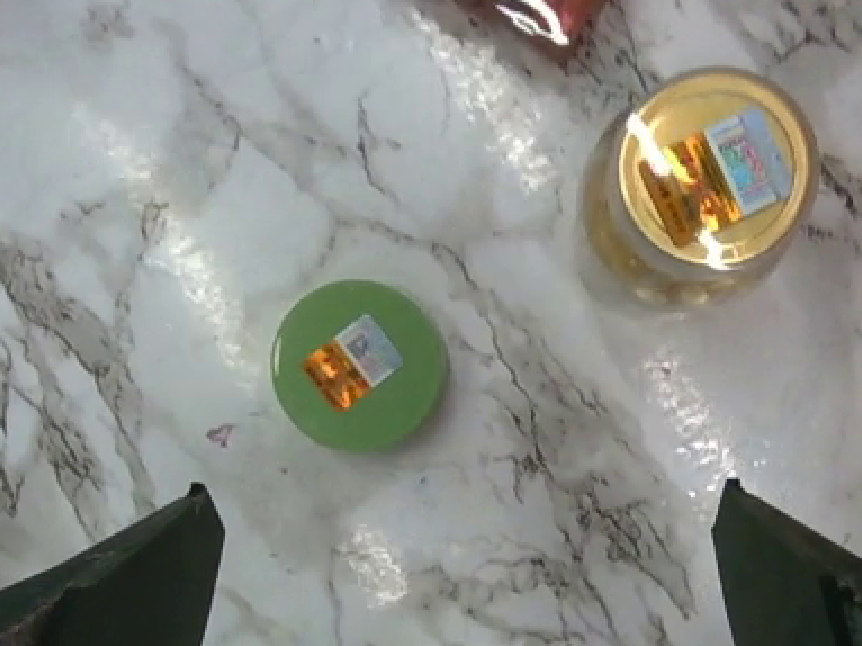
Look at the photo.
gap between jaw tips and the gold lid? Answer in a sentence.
The gap from the gripper tips to the gold lid is around 9 centimetres.
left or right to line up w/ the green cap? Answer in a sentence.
In this image, the green cap sits on the gripper's left.
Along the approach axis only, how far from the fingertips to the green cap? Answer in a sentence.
The forward offset of the green cap from the gripper's fingertips along the tool axis is 9 centimetres.
